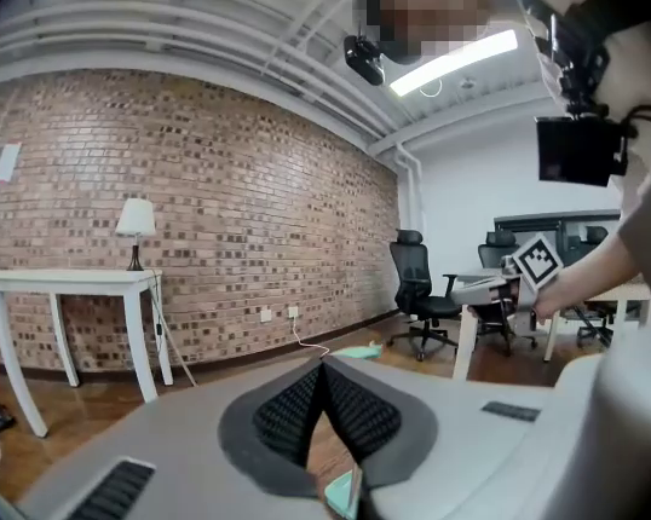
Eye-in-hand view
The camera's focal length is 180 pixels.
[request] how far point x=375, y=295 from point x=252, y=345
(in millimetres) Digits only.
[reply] 1623
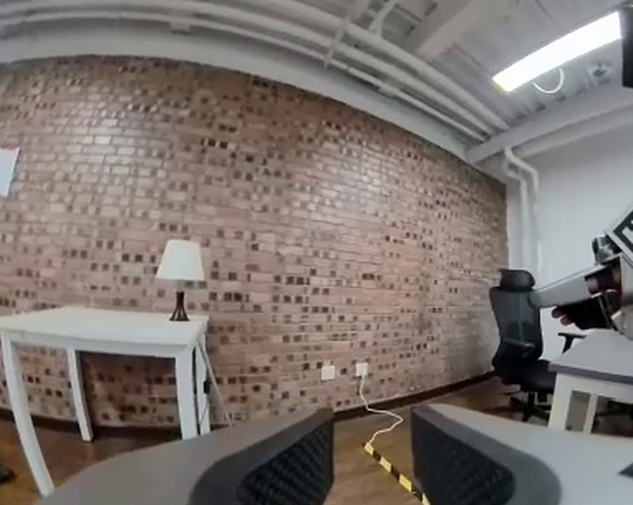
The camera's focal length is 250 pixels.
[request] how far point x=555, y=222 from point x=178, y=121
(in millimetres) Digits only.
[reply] 3204
